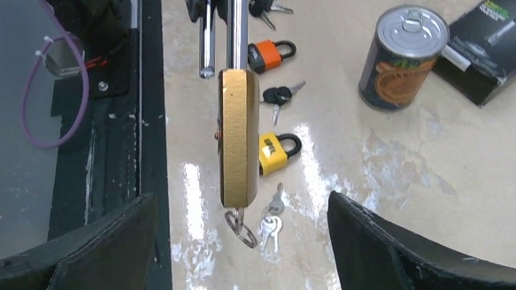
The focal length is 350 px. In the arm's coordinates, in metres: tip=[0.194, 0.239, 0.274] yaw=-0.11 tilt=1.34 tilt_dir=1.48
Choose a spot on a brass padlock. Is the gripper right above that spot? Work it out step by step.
Brass padlock: pixel (240, 135)
Spot straight below the gripper: (240, 200)
Error right in the image ≈ 0.004 m
Error up in the image ≈ 0.010 m
Image right, in the arm's axes = (cos(yaw), sin(yaw)) = (cos(-0.11), sin(-0.11)) = (0.994, -0.110)
Image up, in the arm's axes = (-sin(yaw), cos(yaw)) = (0.110, 0.994)
Move = error right × image right + error up × image up = 0.004 × (0.994, -0.110) + 0.010 × (0.110, 0.994) = (0.005, 0.010) m
Goal = tip + move = (0.194, 0.239) + (0.005, 0.010) = (0.199, 0.249) m
Distance to move = √(0.005² + 0.010²) = 0.011 m
Lined up (within 0.02 m)? 0.011 < 0.02, so yes
